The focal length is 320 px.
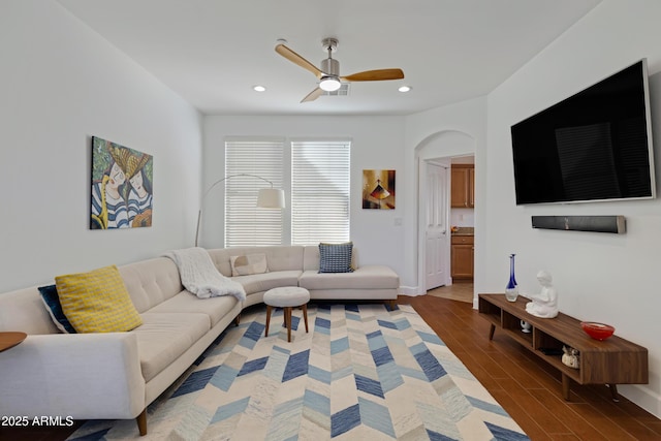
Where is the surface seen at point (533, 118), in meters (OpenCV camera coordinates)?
(1.93, -0.97, 3.00)

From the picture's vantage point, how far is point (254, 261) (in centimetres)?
461

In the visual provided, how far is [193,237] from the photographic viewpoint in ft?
15.9

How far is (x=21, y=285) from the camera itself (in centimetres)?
212

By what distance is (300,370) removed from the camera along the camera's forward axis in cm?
264

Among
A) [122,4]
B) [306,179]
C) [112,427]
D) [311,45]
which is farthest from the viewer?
[306,179]

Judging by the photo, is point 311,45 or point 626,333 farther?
point 311,45

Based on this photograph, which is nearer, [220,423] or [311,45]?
[220,423]

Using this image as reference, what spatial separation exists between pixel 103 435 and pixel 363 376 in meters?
1.74

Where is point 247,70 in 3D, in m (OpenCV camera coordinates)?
(-0.92, -1.66, 3.49)

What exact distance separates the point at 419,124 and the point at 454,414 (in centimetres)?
409

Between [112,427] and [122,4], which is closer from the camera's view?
[112,427]

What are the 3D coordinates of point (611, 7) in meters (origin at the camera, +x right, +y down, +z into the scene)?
(2.05, -1.55, 2.29)

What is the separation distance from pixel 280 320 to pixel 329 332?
725 millimetres

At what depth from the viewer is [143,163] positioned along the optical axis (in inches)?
136

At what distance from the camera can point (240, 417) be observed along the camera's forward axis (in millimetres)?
2025

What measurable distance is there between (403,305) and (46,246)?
3.99 m

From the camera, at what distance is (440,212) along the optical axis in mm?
5668

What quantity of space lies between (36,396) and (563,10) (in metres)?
4.38

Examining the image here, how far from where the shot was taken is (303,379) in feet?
8.16

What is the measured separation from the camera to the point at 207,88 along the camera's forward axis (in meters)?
4.01

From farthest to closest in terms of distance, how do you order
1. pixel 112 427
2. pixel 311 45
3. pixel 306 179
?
pixel 306 179, pixel 311 45, pixel 112 427

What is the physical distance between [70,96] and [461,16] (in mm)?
3168
